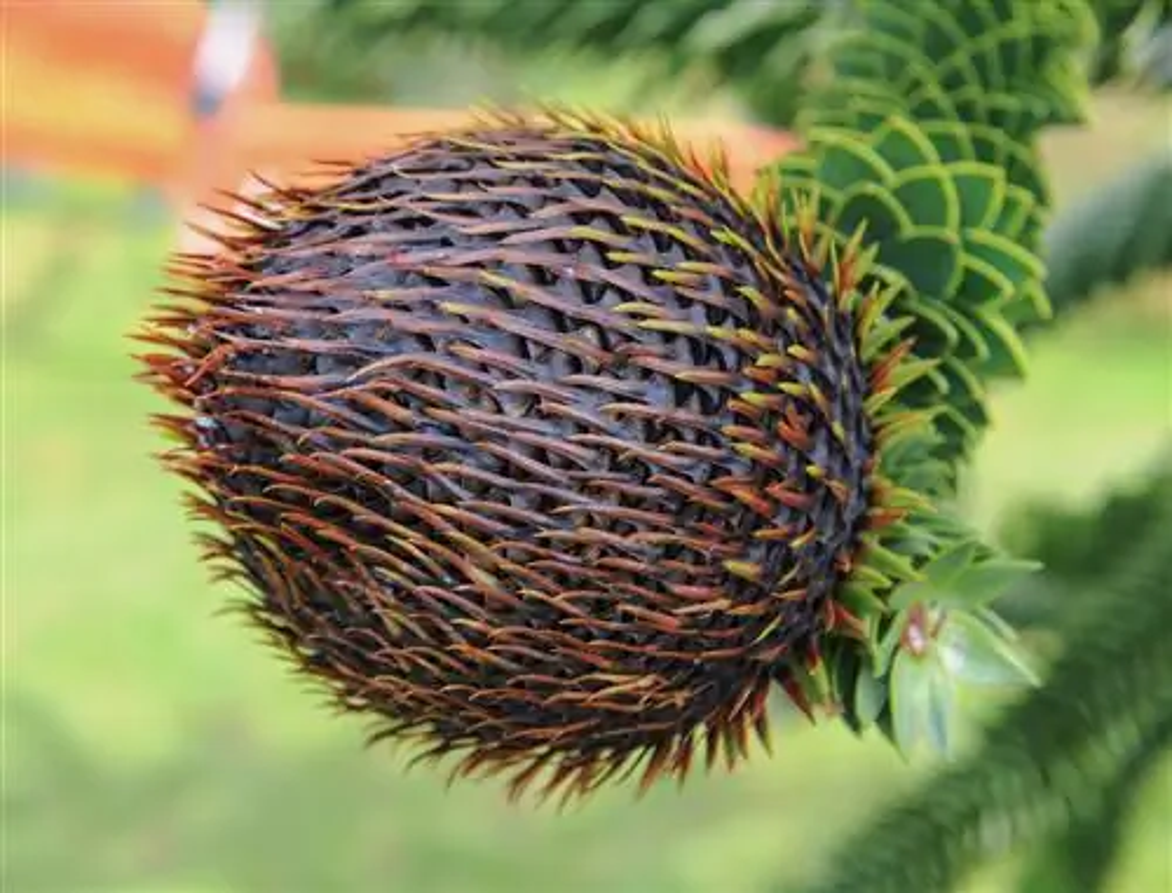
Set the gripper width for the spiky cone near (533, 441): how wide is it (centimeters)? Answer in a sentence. The spiky cone near (533, 441) has a width of 16 centimeters.
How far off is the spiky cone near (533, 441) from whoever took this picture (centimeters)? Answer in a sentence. The spiky cone near (533, 441) appears at a camera distance of 52 centimeters.
